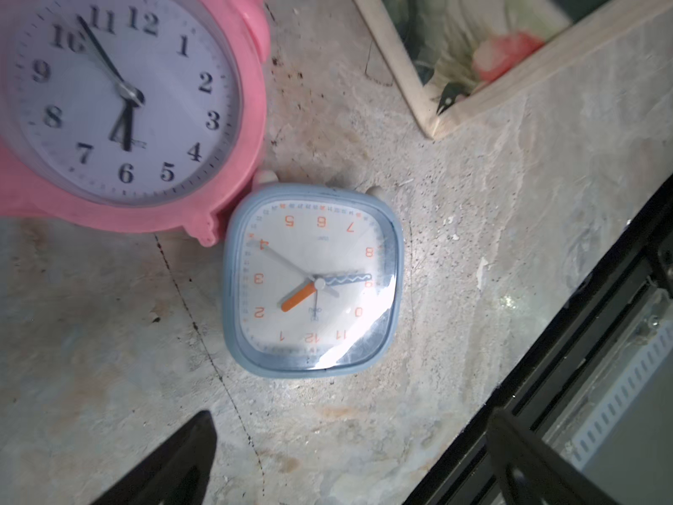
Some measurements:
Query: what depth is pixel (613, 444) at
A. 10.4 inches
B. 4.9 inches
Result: A. 10.4 inches
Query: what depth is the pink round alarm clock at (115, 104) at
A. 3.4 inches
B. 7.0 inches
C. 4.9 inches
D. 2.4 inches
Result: C. 4.9 inches
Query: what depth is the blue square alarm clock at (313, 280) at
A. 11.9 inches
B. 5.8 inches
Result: B. 5.8 inches
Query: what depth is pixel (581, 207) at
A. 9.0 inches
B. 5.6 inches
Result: A. 9.0 inches
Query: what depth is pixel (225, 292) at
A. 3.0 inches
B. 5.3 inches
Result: B. 5.3 inches
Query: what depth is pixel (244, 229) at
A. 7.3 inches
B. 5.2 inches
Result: B. 5.2 inches
